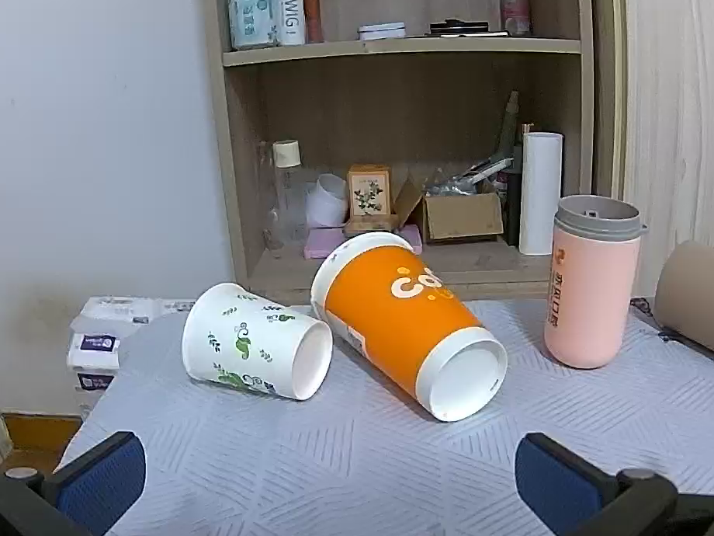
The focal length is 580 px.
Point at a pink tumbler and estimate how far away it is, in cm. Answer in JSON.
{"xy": [590, 282], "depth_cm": 39.4}
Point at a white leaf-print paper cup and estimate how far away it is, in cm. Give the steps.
Position in the image: (255, 342)
Edge pixels: (184, 326), (331, 356)
Apparent size = sqrt((331 - 184)^2 + (356 - 326)^2) = 150 px
Real size ≈ 10.8 cm
Depth = focal length * real size / apparent size = 580 * 10.8 / 150 = 41.8 cm
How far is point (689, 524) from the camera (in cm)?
7.9
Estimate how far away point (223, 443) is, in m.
0.378
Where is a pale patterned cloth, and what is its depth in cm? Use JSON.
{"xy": [395, 492], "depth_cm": 32.7}
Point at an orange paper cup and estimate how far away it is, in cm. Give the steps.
Position in the image: (407, 322)
Edge pixels: (371, 364), (450, 290)
Apparent size = sqrt((450 - 371)^2 + (364 - 290)^2) = 108 px
Real size ≈ 7.6 cm
Depth = focal length * real size / apparent size = 580 * 7.6 / 108 = 40.8 cm
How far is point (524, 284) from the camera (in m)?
0.796
